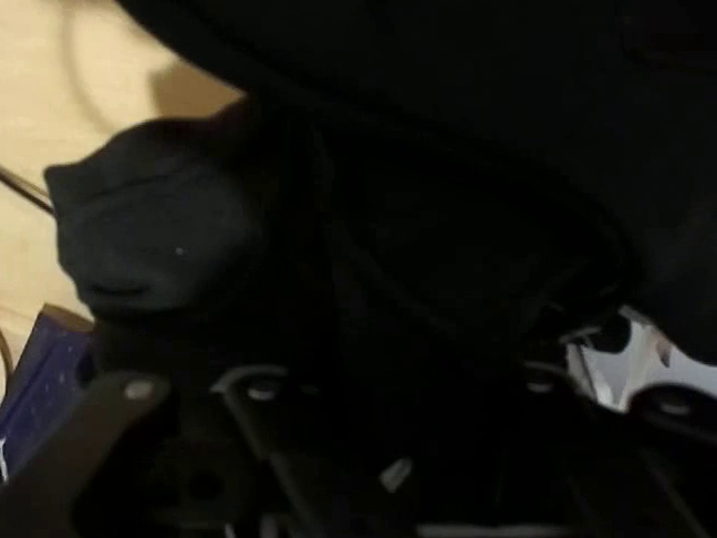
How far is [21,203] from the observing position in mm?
603

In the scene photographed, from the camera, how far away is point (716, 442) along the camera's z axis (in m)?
0.121

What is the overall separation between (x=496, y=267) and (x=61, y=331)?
553mm

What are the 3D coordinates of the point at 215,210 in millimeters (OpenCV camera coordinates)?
(-27, -11, 150)

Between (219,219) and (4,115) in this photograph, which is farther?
(4,115)

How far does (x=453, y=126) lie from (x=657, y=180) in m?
0.033

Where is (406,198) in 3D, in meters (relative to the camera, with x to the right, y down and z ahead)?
(0.008, -0.012, 0.142)

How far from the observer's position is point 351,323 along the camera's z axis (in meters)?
0.139

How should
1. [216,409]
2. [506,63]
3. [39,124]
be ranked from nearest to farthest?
[216,409] → [506,63] → [39,124]

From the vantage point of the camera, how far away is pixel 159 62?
510 millimetres

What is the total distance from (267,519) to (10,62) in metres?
0.505

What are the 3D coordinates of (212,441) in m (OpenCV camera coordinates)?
(-0.020, 0.024, 0.112)

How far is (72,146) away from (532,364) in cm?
49.3

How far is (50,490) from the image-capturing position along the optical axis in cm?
9.6

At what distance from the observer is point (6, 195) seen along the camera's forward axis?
60.1 cm

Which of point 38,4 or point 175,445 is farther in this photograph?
point 38,4

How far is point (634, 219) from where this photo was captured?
0.135 meters

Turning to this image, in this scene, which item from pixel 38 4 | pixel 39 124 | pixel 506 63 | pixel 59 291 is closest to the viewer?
pixel 506 63

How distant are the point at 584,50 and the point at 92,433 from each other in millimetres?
99

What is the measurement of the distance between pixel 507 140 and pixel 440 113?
12 mm

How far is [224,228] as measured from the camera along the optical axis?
149 millimetres

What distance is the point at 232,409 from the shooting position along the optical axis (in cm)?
11.9

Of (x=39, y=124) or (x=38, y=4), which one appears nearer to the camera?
(x=38, y=4)
